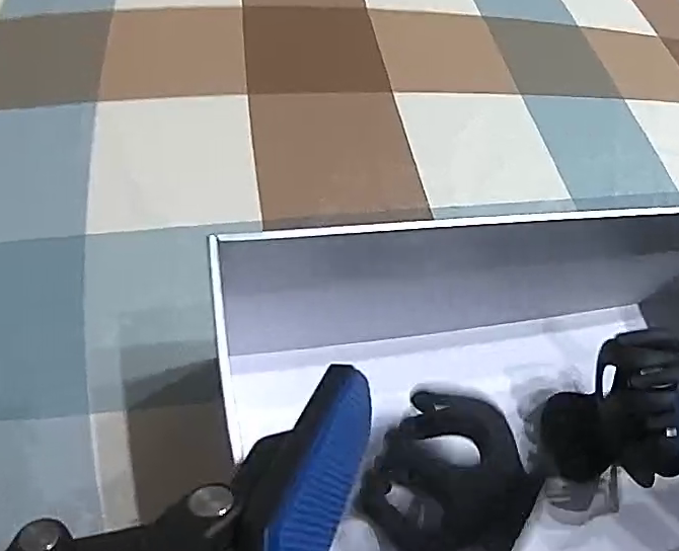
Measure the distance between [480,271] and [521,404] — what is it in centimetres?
5.3

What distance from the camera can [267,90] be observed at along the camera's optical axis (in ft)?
0.843

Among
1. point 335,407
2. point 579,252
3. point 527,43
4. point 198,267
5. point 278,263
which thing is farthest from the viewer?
point 527,43

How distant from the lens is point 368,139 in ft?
0.826

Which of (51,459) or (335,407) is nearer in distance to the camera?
(335,407)

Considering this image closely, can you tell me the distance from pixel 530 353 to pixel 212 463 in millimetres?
112

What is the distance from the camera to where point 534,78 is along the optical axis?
0.960 ft

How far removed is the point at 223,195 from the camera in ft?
0.741

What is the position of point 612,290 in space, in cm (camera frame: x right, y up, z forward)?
(9.6, -0.6, 20.5)

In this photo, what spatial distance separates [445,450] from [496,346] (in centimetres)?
4.4

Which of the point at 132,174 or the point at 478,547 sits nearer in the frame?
the point at 478,547

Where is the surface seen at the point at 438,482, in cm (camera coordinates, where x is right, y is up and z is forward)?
(2.6, -5.9, 16.9)

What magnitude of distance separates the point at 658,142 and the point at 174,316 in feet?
0.800

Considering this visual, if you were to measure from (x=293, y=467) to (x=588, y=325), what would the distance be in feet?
0.517

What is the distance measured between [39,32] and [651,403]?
0.960 ft

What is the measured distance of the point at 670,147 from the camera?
0.282 metres

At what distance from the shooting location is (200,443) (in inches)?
7.05

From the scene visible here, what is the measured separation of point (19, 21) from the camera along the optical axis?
0.258 meters

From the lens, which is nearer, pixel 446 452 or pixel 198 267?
pixel 446 452

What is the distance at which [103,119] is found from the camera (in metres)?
0.236

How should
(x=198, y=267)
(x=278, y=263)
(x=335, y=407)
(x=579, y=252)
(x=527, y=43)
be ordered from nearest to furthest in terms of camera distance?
1. (x=335, y=407)
2. (x=278, y=263)
3. (x=579, y=252)
4. (x=198, y=267)
5. (x=527, y=43)

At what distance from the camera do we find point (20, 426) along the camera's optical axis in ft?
0.562

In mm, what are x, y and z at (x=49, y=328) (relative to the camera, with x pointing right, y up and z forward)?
(-97, -18, 189)
